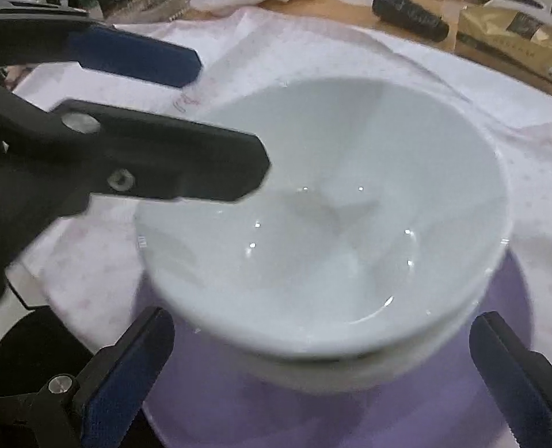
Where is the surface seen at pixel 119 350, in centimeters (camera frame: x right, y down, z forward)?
(-4.4, 3.4, 8.6)

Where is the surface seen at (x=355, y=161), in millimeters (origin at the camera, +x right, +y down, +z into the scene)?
(34, -27, 149)

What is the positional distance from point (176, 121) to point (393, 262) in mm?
96

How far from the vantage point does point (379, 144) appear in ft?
0.465

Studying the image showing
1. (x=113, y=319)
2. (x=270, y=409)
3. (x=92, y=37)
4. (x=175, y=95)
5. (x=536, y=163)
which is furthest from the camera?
(x=175, y=95)

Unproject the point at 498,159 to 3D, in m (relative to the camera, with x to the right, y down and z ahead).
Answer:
(0.069, -0.020, 0.094)

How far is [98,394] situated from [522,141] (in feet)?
1.103

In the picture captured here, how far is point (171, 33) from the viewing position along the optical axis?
52.0 cm

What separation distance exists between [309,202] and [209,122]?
56 mm

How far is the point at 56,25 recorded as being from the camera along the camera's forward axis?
0.099 m

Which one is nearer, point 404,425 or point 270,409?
point 404,425

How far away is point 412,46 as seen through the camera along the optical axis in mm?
358

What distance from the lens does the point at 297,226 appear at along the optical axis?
152mm

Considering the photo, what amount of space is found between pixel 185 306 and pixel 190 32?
1.787 feet

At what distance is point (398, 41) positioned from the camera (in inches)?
14.54

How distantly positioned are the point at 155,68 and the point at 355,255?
11.6 centimetres

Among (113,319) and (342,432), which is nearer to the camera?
(342,432)

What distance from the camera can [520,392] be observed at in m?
0.065

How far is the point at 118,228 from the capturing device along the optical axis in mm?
265

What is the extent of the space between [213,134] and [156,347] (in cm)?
6.5

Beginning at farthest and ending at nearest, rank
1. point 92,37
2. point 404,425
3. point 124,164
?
1. point 404,425
2. point 92,37
3. point 124,164

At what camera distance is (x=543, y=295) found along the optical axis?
17.5 cm

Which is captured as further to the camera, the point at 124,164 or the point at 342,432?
the point at 342,432
